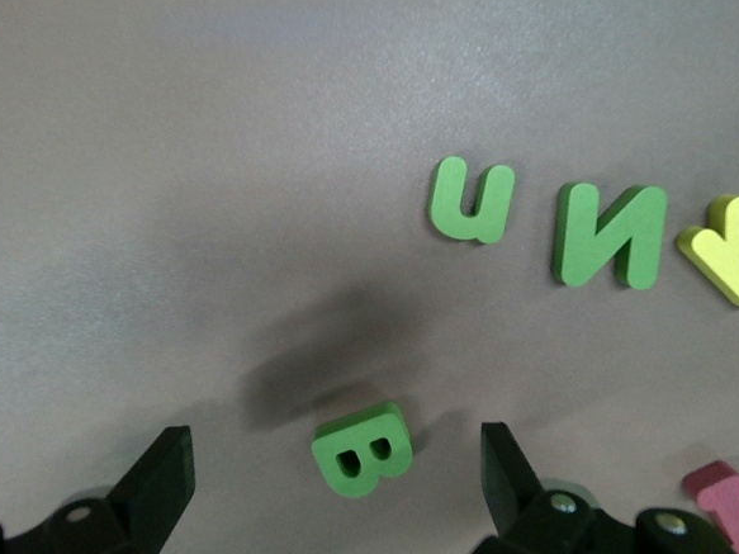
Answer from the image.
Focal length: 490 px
In the photo, the pink letter at column 730, row 503 is found to the right of the gripper.
Seen from the hand camera, aiming at the pink letter at column 730, row 503 calls for a shift down.
